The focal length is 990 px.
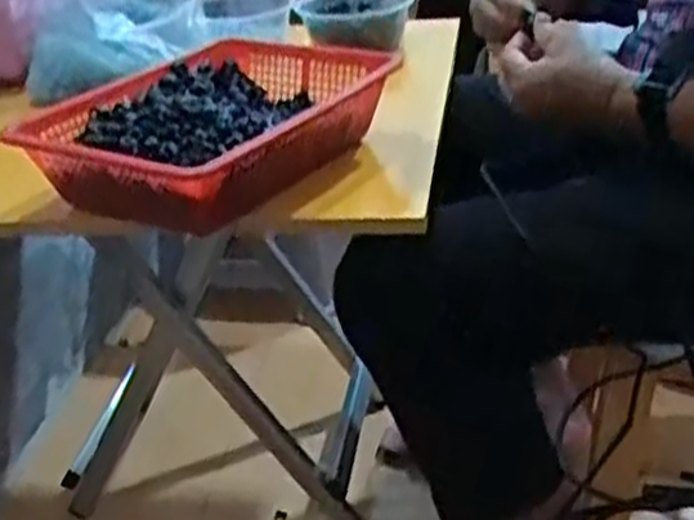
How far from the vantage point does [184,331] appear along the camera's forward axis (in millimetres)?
1090

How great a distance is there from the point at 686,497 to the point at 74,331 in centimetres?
107.6

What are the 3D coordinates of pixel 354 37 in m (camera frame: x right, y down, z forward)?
(0.010, -0.279, 1.237)

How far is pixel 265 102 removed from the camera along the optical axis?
102.7 cm

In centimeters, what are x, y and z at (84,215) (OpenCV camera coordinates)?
(-23.3, -4.0, 88.6)

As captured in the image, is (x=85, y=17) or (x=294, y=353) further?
(x=294, y=353)

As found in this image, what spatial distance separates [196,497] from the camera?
4.422 feet

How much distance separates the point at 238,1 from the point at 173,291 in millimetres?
569

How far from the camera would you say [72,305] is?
1609mm

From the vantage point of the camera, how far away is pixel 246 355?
4.888 feet

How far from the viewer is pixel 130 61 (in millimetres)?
1151

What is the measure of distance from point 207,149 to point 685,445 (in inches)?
32.56

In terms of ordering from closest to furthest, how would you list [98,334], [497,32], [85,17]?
[497,32], [85,17], [98,334]

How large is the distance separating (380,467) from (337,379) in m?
0.191

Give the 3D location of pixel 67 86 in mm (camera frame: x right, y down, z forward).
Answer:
(-320, -199, 1144)

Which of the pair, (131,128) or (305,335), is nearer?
(131,128)

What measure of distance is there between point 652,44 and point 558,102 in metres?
0.122

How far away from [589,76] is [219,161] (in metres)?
0.320

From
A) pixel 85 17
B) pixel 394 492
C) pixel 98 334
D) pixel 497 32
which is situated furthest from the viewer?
pixel 98 334

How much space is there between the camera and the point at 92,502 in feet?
4.316

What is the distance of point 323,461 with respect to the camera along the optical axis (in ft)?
4.428

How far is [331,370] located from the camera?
1.425 m

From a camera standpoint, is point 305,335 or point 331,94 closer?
point 331,94
